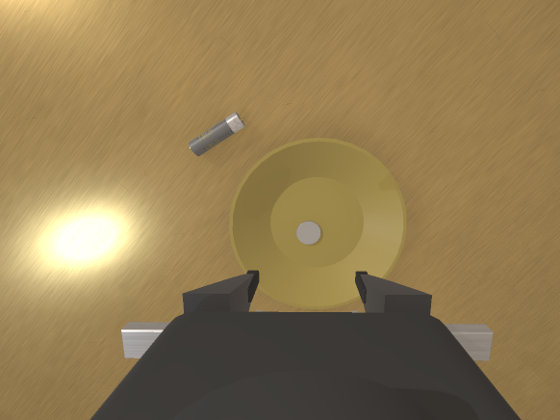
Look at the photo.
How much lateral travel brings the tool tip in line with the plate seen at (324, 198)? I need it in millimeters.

right 16 millimeters

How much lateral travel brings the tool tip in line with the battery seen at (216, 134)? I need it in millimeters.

left 77 millimeters

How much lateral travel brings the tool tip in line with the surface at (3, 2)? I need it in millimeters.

left 247 millimeters

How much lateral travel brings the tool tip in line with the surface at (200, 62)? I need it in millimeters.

left 92 millimeters

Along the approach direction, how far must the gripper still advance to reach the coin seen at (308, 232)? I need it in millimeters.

114 millimeters

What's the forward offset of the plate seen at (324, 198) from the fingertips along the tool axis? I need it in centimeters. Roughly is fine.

12 centimeters

